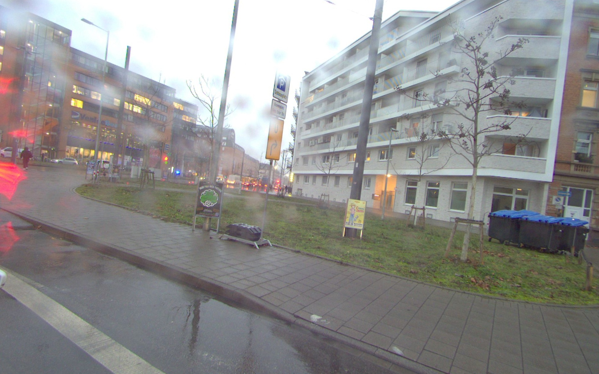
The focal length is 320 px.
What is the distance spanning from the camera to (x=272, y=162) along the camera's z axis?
23.3 ft

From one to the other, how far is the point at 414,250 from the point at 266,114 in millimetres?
5662

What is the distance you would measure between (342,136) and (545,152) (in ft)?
80.5

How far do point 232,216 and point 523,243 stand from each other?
39.3 feet

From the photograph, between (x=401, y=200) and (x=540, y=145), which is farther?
(x=401, y=200)

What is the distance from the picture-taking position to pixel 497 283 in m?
6.32

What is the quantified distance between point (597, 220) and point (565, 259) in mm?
16186

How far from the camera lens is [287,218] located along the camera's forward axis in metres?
13.8

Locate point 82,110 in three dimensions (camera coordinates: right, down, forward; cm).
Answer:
(-5426, -1840, 8054)

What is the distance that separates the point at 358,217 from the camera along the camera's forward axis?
10.1 metres

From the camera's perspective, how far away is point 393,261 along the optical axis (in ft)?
24.8

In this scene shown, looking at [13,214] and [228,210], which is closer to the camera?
[13,214]

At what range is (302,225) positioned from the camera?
1195 centimetres

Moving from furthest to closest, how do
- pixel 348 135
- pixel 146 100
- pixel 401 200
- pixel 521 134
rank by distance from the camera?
pixel 348 135, pixel 401 200, pixel 146 100, pixel 521 134

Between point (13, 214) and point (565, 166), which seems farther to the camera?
point (565, 166)

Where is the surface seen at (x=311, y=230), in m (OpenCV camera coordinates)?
(0.41, 1.46, 10.95)

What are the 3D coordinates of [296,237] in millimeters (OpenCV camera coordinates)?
(-97, 1357, 8776)

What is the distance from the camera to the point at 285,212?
1623cm

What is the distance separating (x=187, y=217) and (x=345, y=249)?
17.0 ft

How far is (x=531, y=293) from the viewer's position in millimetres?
5875

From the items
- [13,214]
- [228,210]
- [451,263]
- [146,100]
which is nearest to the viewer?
[451,263]

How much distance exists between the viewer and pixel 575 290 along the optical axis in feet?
21.4

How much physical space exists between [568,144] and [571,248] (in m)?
14.3
